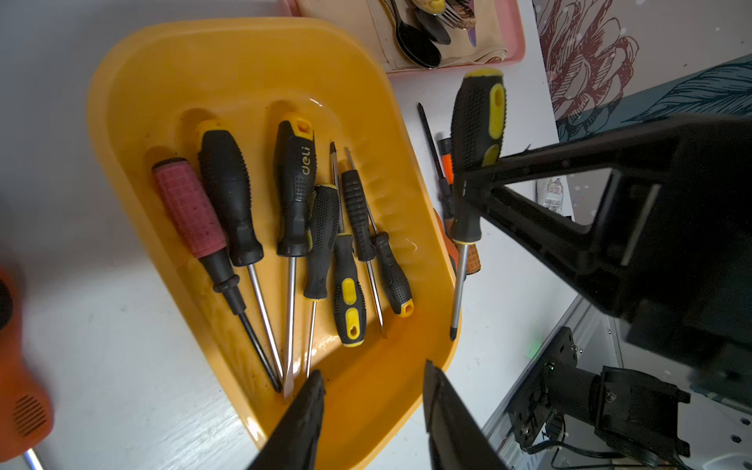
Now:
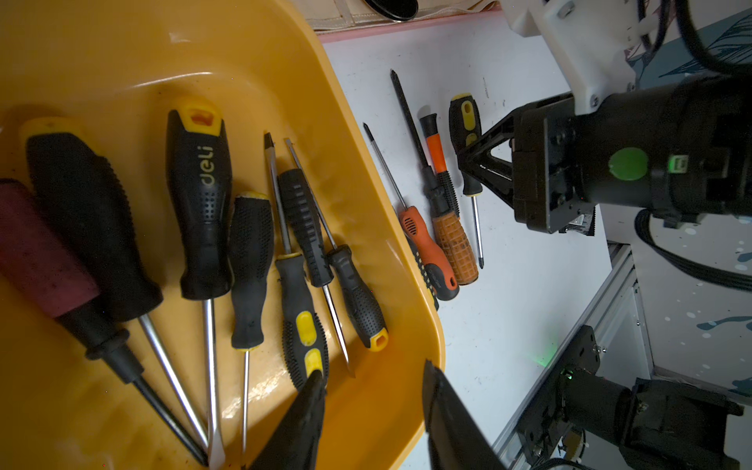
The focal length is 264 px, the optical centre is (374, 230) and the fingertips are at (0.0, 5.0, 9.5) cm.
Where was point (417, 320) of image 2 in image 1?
[438, 294]
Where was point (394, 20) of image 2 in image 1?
[424, 67]
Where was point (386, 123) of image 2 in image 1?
[414, 142]
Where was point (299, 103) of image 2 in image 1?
[364, 122]
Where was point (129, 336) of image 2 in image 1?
[239, 280]
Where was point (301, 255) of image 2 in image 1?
[351, 235]
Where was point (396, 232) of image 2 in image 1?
[431, 218]
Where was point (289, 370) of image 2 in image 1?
[335, 322]
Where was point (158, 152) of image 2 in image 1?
[270, 150]
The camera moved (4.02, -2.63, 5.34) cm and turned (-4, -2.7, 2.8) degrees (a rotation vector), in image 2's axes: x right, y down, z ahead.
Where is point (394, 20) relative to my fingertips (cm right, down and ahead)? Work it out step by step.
Same point in image 1: (424, 67)
Lens distortion: small
Without the rotation = (424, 67) rotated by (4, 2.7, -2.8) degrees = (431, 36)
Parallax in x = 431 - 394 = 37 px
Pixels from centre = 431 - 374 = 57 px
Depth = (focal length · move right - pixels from centre · move ahead) / parallax = (264 · 4.02 - 57 · 5.34) / 37 = (1061.28 - 304.38) / 37 = 756.9 / 37 = 20.5 cm
Right of the camera ≈ 1.6 cm
Down from the camera ≈ -15.3 cm
From the fingertips = (right, down, depth) - fingertips = (1.6, -15.3, 20.5) - (0.0, 5.0, 9.5) = (1.6, -20.3, 11.0) cm
If I closed now, would that point be between the fingertips? no
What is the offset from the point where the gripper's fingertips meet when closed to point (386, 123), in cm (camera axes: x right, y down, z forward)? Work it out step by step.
Same point in image 1: (414, 142)
Lens distortion: small
Without the rotation = (414, 142) rotated by (4, 2.7, -2.8) degrees = (423, 118)
Parallax in x = 423 - 386 = 37 px
Pixels from centre = 423 - 374 = 49 px
Depth = (focal length · move right - pixels from centre · move ahead) / parallax = (264 · 4.02 - 49 · 5.34) / 37 = (1061.28 - 261.66) / 37 = 799.62 / 37 = 21.6 cm
Right of the camera ≈ 1.0 cm
Down from the camera ≈ -8.2 cm
From the fingertips = (right, down, depth) - fingertips = (1.0, -8.2, 21.6) - (0.0, 5.0, 9.5) = (1.0, -13.2, 12.1) cm
If I closed now, would that point be between the fingertips? no
